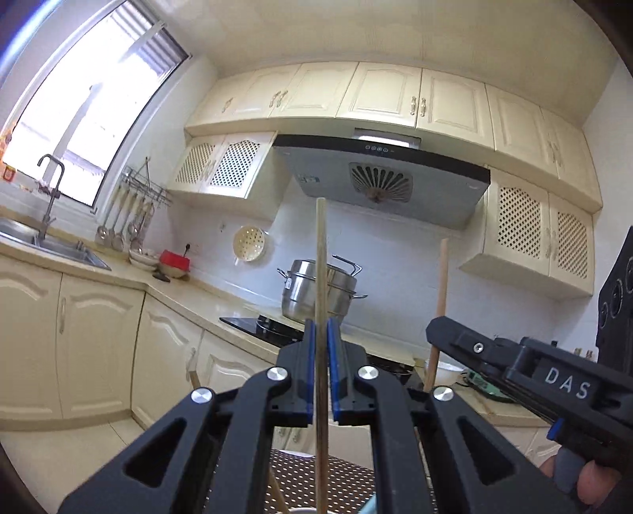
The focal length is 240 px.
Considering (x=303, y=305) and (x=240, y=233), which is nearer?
(x=303, y=305)

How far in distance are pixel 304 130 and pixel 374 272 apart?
827 millimetres

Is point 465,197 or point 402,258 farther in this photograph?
point 402,258

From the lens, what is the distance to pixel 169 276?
52.41 inches

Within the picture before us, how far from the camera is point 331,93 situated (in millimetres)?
1022

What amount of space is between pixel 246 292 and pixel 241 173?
68.4 cm

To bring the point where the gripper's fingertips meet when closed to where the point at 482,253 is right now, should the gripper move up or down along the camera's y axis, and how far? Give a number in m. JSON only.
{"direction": "up", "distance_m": 0.076}

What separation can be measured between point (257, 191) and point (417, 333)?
108.7 centimetres

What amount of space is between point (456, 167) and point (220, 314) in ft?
3.48

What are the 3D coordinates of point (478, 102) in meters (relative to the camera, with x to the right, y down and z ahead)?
(0.789, -0.801, 0.809)

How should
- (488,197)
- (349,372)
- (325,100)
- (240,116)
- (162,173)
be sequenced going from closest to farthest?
(349,372) → (488,197) → (325,100) → (240,116) → (162,173)

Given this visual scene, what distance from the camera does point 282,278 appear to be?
4.435 ft

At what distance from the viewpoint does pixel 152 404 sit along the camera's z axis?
775mm

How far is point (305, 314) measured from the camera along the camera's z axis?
891mm

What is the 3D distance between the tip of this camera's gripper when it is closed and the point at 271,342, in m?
0.69

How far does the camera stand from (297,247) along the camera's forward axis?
1368 mm

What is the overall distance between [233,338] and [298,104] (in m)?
1.13

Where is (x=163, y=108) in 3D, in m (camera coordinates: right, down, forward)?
(-1.030, -1.035, 1.116)

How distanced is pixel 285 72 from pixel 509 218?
148.6 centimetres

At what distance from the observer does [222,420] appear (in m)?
0.06

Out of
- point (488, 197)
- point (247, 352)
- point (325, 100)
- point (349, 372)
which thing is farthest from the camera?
point (325, 100)

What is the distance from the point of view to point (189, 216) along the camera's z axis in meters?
1.63

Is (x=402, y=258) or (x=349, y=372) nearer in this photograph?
(x=349, y=372)

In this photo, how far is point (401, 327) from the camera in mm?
1119

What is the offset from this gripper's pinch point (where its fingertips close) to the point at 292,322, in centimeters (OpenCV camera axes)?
(-9.5, 17.4, 72.0)

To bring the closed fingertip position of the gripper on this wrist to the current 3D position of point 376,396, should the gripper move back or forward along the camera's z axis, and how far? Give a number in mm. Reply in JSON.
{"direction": "back", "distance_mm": 62}

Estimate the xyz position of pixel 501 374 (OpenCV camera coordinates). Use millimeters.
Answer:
(73, 44, 69)
